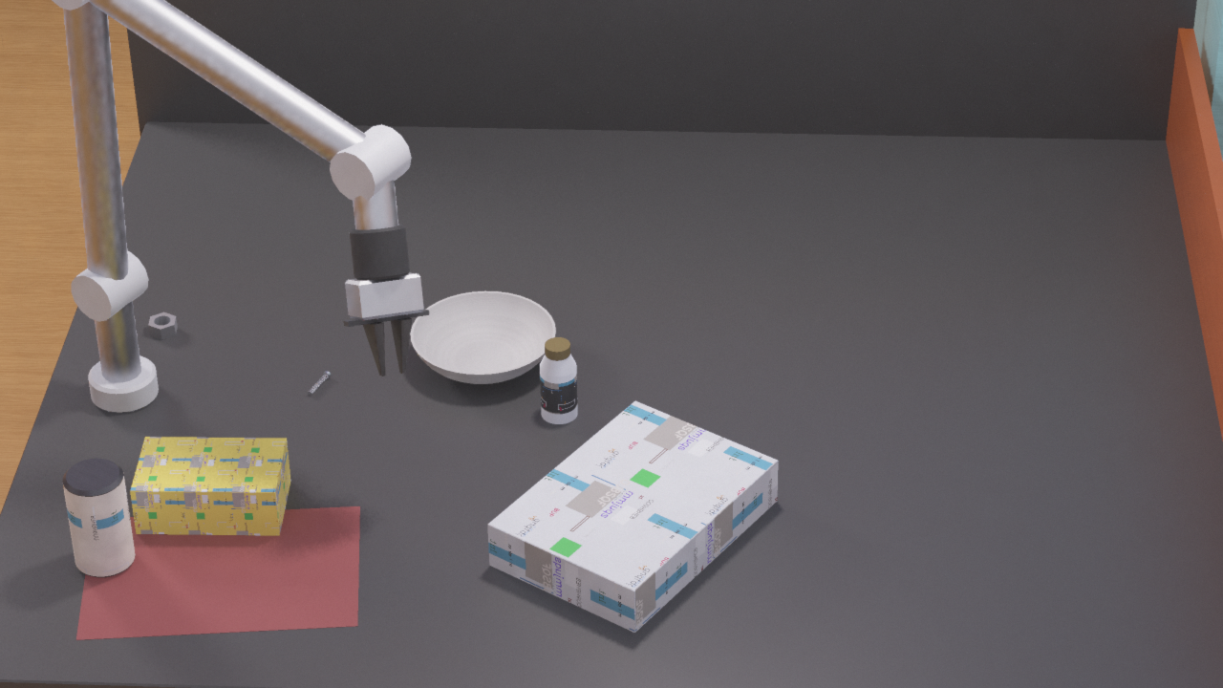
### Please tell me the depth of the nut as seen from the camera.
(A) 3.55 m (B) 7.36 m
A

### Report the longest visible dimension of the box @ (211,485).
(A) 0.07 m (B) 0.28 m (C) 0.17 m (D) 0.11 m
C

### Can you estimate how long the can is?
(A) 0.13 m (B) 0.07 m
A

